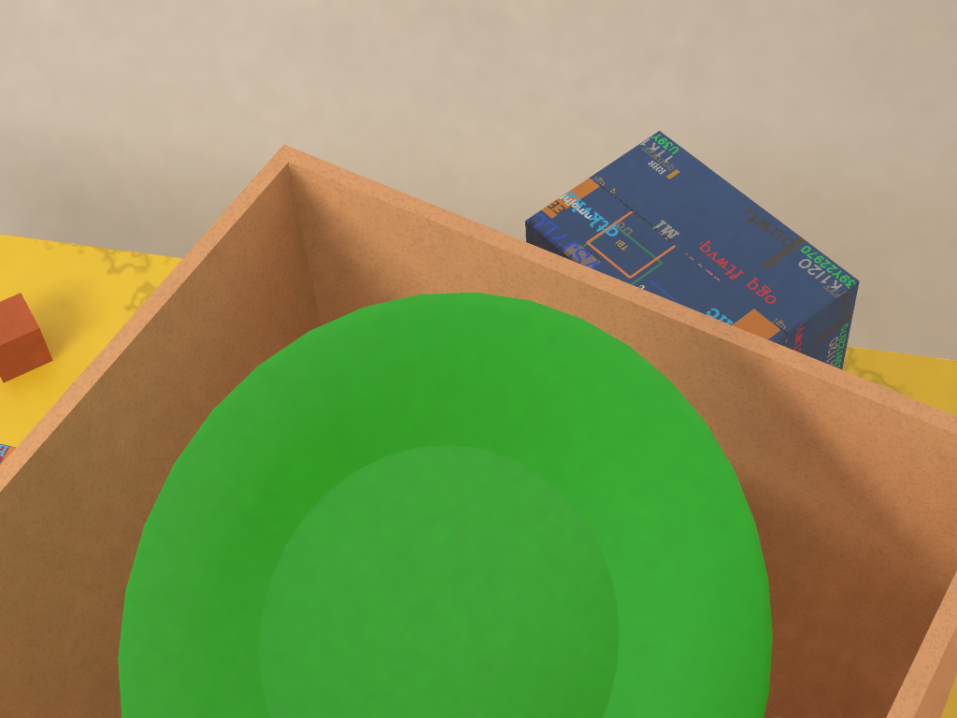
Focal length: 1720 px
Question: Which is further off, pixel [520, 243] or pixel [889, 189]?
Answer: pixel [889, 189]

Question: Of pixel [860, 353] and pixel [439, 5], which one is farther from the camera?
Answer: pixel [439, 5]

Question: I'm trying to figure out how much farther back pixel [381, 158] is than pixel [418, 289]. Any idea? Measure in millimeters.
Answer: approx. 428 millimetres

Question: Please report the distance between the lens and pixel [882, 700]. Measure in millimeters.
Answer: approx. 622 millimetres

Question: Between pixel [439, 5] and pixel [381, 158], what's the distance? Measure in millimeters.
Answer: approx. 131 millimetres

